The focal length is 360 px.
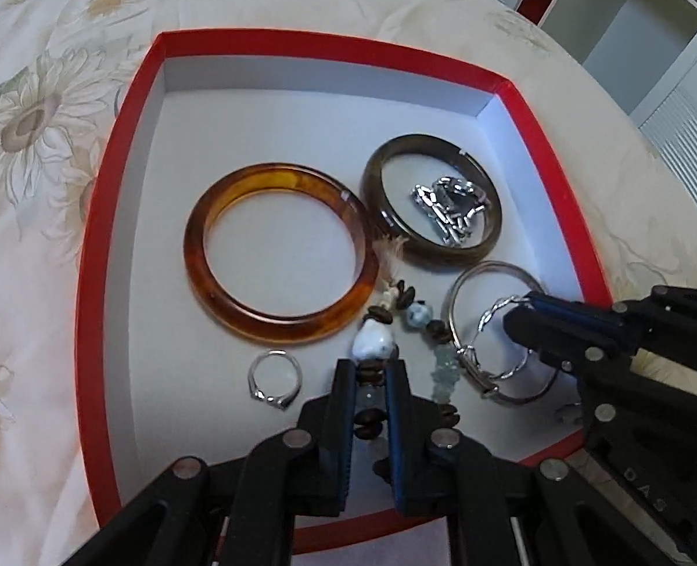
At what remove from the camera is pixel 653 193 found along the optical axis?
0.698ft

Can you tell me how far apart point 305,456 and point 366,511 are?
54 mm

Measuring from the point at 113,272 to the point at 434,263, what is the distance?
130mm

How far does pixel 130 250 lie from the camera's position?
0.400ft

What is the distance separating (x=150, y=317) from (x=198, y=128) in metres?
0.095

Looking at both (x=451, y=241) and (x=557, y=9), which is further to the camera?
(x=557, y=9)

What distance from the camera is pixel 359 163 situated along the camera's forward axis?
165 millimetres

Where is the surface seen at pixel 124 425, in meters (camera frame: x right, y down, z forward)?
(-0.074, 0.047, 0.093)

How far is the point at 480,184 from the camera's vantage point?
0.175 metres

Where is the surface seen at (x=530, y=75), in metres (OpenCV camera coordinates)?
(0.151, -0.177, 0.236)

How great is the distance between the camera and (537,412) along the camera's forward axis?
5.44 inches

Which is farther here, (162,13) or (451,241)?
(162,13)

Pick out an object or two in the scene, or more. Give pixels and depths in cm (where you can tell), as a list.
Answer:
- red box [97,257]: 9.3 cm
- small ring [275,379]
- silver chain [451,210]
- amber bangle [283,257]
- beaded bracelet [416,315]

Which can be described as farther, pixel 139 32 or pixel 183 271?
pixel 139 32

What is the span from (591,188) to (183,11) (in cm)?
34.0

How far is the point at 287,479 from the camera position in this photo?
67 mm

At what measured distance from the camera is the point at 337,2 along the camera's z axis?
0.238 m

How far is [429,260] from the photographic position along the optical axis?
0.152m
